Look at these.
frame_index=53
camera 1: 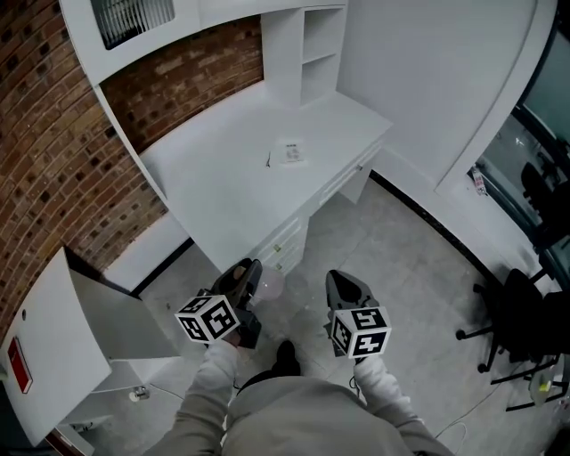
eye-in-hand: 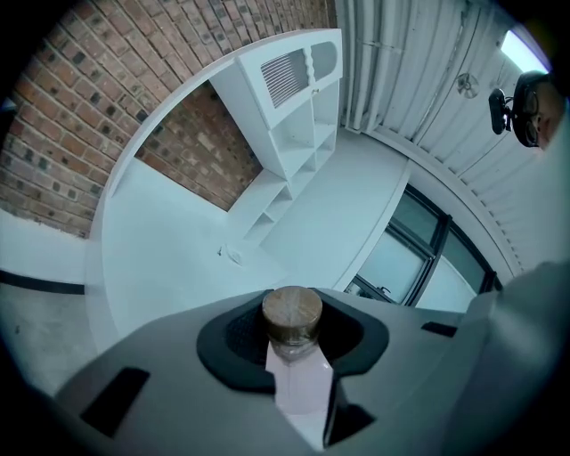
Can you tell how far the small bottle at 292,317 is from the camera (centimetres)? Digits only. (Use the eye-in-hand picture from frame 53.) 7.5
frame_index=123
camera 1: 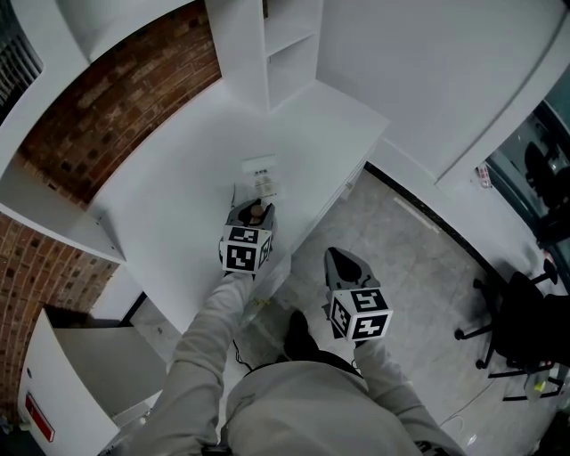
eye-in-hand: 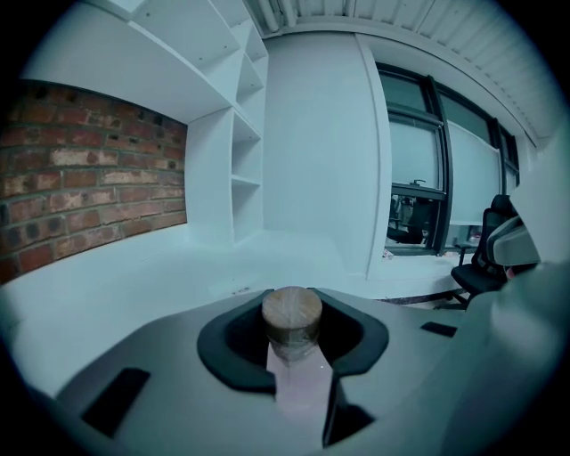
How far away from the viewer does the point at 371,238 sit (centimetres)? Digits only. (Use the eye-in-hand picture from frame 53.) 119.2
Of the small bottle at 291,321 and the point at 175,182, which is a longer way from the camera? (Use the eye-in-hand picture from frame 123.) point at 175,182
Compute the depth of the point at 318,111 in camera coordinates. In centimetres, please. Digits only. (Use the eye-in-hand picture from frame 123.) 76.7
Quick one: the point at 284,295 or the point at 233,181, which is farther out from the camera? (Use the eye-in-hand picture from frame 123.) point at 233,181
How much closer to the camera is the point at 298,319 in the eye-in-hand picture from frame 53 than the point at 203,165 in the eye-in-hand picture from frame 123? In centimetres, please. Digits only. 34.1
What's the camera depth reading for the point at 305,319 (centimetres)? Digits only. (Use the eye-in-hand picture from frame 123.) 7.2
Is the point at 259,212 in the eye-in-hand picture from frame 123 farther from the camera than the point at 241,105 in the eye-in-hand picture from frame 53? Yes.
